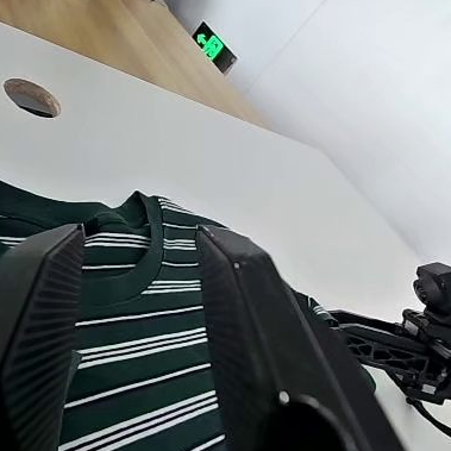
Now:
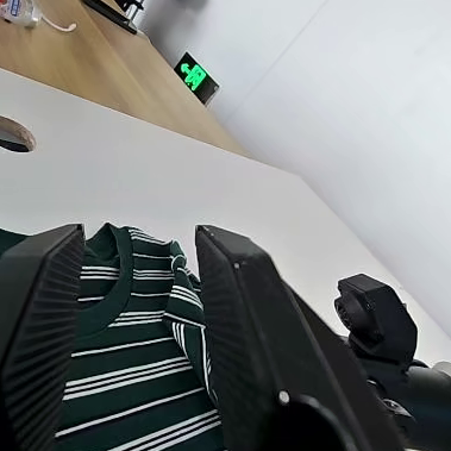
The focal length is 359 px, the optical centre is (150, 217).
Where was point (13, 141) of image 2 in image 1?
[36, 106]
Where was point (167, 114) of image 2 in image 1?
[187, 84]
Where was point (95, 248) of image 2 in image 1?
[125, 215]
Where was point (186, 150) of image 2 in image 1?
[207, 121]
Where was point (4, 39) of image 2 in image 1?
[22, 1]
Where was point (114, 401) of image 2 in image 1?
[150, 365]
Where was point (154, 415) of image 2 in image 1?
[188, 380]
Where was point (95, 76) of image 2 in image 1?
[115, 42]
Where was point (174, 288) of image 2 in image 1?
hidden
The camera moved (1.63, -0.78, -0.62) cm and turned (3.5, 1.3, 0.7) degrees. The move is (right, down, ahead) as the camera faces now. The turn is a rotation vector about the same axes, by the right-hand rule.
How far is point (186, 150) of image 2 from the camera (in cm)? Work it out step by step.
Same point in image 1: (207, 121)
Lens distortion: small
Without the rotation = (207, 121) rotated by (-3.5, -1.3, -0.7) degrees = (197, 144)
Disparity in x = 197 - 186 = 11 px
Pixels from centre = 197 - 150 = 47 px
Depth = (focal length · move right - pixels from centre · move ahead) / disparity = (359 · 1.63 - 47 · (-0.62)) / 11 = (585.17 - (-29.14)) / 11 = 614.31 / 11 = 55.8 cm
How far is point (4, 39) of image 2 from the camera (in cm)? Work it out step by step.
Same point in image 1: (22, 1)
Lens distortion: small
Without the rotation = (22, 1) rotated by (-3.5, -1.3, -0.7) degrees = (15, 30)
Disparity in x = 15 - 4 = 11 px
Pixels from centre = 15 - 150 = -135 px
Depth = (focal length · move right - pixels from centre · move ahead) / disparity = (359 · 1.63 - (-135) · (-0.62)) / 11 = (585.17 - 83.7) / 11 = 501.47 / 11 = 45.6 cm
